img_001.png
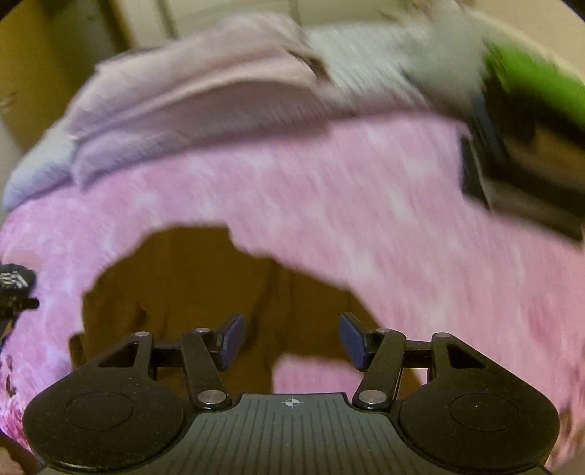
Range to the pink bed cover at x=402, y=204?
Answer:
Roughly 48.5 centimeters
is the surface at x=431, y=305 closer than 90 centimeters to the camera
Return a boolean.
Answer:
True
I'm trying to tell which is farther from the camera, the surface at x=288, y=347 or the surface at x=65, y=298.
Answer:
The surface at x=65, y=298
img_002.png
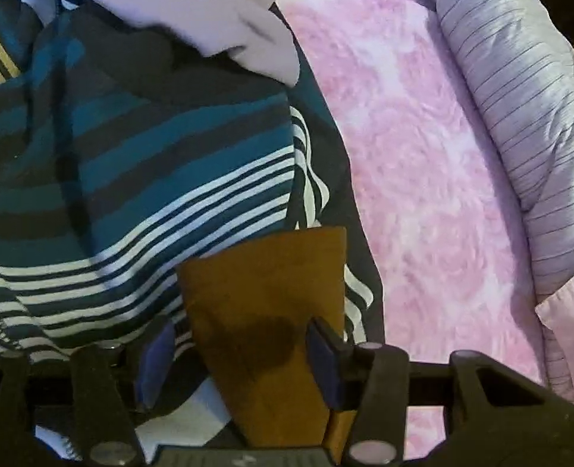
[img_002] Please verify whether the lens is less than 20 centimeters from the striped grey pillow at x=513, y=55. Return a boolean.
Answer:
False
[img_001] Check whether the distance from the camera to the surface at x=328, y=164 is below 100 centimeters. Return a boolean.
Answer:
True
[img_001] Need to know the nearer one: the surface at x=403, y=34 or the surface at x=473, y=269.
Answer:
The surface at x=473, y=269
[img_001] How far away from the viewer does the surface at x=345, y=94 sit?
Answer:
Roughly 56.4 centimeters
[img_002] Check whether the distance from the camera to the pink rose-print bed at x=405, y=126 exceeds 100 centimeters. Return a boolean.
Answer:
False
